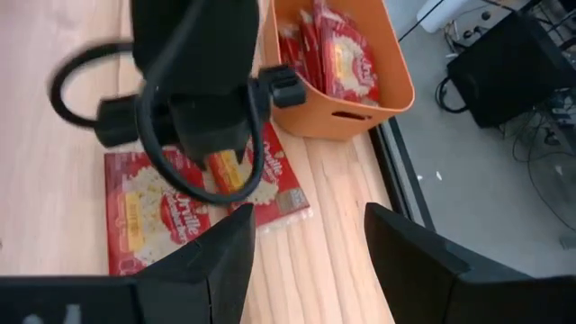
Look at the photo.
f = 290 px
Need to know the nearer one: the orange basket @ (315,115) or point (499,86).
the orange basket @ (315,115)
Depth estimate for point (110,127), please. Answer in centimeters.
22.8 centimeters
Give me the depth of point (467,65). Answer in centimeters.
225.1 centimeters
Q: distance between point (499,86) and the orange basket @ (315,115) (centimeters)?
235.1 centimeters
Work out how far point (512,115) is from the camera's viewpoint. Answer in centimeters.
215.5 centimeters
how far away is point (99,174) from the camera in this shot
Answer in centimeters.
32.2 centimeters
Judging from the image, how far is point (99,174) from point (512,115) (centimeters)?
266.8 centimeters
